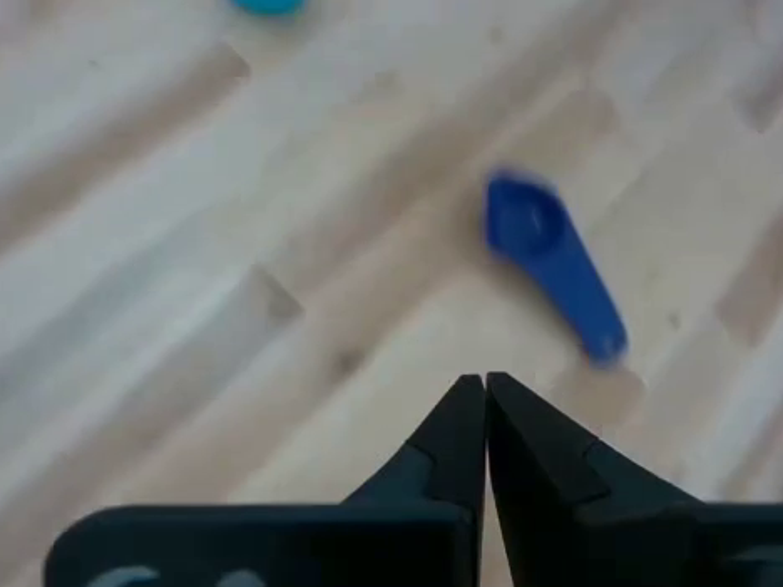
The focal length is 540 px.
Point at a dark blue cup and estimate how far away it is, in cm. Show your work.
Pixel: (551, 283)
Opposite edges: (486, 182), (626, 335)
Size in pixels = √((626 - 486)² + (335 - 182)²) = 207 px
Physical size ≈ 12.7 cm
Distance = focal length × physical size / size in pixels = 540 × 12.7 / 207 = 33.1 cm
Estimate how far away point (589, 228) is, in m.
0.366
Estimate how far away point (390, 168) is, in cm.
34.2
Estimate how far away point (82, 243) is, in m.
0.284
